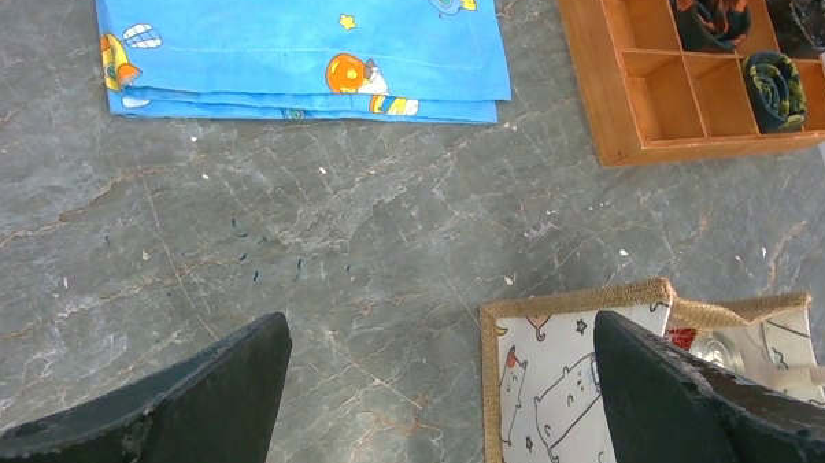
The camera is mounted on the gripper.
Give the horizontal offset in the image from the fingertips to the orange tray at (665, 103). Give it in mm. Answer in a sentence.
It comes to 213 mm right.
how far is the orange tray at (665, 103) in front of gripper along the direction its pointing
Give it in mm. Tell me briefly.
The orange tray at (665, 103): 352 mm.
